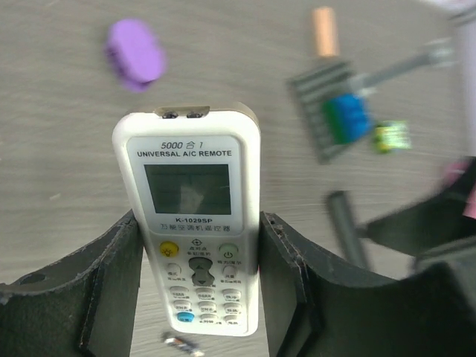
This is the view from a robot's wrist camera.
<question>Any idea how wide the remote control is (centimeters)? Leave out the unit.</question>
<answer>4.7</answer>
